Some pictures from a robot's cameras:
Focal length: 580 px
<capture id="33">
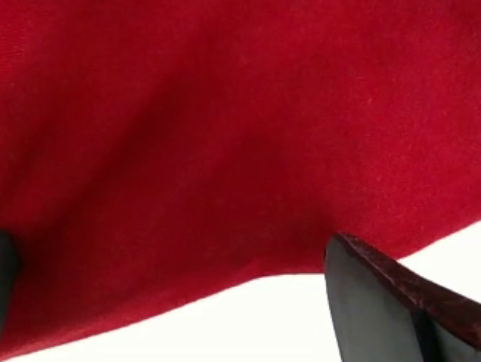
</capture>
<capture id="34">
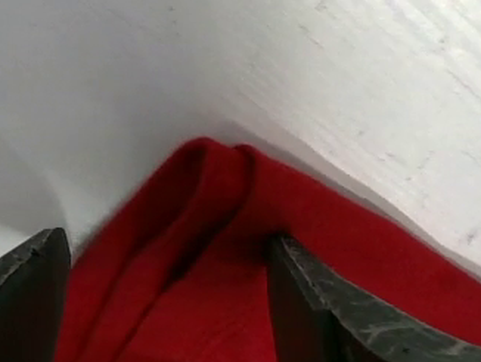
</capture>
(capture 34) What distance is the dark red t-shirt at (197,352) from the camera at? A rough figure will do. It's roughly 168 mm from the lens.
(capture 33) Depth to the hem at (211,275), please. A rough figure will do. Somewhere near 154 mm.
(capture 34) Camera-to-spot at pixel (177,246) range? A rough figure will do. Looks like 151 mm.
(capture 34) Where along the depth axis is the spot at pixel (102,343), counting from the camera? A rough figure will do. It's about 163 mm away.
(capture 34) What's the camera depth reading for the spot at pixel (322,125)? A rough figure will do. 143 mm, roughly.
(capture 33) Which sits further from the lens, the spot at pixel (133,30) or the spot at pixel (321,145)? The more distant is the spot at pixel (321,145).
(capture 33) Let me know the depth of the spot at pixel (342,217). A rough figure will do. I'd say 154 mm.
